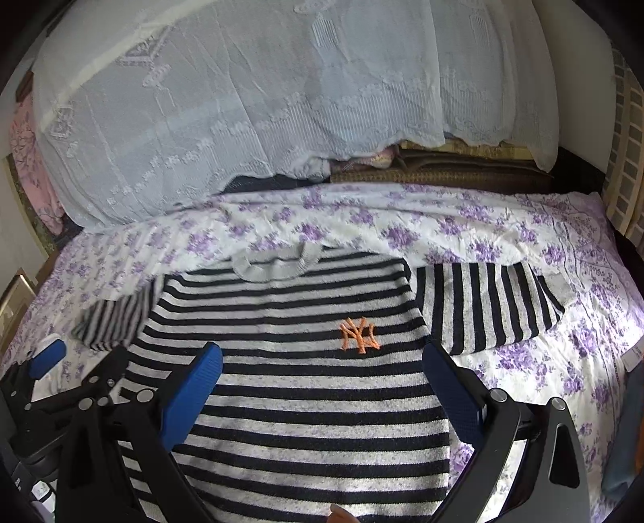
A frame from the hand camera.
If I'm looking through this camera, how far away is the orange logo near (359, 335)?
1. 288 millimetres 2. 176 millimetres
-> 1. 288 millimetres
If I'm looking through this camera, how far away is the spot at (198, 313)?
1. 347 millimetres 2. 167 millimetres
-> 1. 347 millimetres
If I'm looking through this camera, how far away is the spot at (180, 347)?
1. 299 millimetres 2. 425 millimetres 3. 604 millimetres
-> 1. 299 millimetres
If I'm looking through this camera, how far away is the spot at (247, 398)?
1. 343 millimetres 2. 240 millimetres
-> 2. 240 millimetres
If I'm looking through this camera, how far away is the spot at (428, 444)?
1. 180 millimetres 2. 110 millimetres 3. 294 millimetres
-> 1. 180 millimetres
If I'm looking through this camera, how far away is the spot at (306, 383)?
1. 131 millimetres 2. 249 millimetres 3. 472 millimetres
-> 2. 249 millimetres
